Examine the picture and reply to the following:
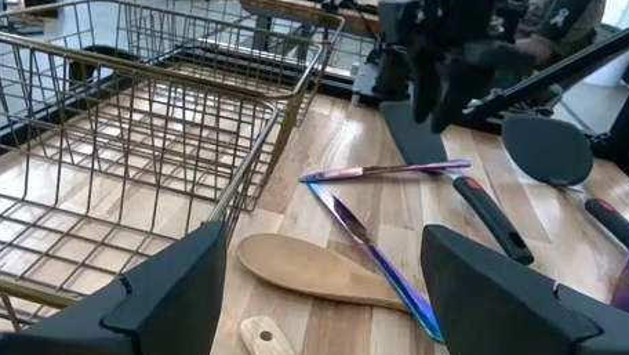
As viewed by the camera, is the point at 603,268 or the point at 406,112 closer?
the point at 603,268

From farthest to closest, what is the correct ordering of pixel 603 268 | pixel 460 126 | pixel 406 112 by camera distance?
pixel 460 126 → pixel 406 112 → pixel 603 268

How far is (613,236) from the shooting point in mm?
515

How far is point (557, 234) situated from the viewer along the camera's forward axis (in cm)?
49.2

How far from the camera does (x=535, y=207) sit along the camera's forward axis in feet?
1.778

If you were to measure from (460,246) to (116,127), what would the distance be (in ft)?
1.647

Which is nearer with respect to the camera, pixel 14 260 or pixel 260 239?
pixel 14 260

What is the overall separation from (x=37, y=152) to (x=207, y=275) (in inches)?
17.04

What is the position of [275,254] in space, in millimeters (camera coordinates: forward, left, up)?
(363, 32, -63)

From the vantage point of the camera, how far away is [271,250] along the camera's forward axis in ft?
1.200

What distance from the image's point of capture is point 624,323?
0.212ft

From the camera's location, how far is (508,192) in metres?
0.565

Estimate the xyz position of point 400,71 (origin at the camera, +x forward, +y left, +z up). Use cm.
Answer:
(73.2, -13.9, 17.2)

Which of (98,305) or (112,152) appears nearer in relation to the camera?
(98,305)

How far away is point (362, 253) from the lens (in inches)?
15.62

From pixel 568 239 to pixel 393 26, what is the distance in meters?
0.291

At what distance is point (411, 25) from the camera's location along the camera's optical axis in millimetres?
422

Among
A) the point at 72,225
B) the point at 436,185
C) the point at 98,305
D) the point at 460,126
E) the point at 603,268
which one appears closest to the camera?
the point at 98,305

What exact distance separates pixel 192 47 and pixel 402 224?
531mm

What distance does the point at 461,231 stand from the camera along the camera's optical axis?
461 millimetres

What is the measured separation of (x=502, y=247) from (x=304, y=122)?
1.052 feet

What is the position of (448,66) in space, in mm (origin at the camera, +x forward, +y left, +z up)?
(434, -128, 106)

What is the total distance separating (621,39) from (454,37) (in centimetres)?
39.7
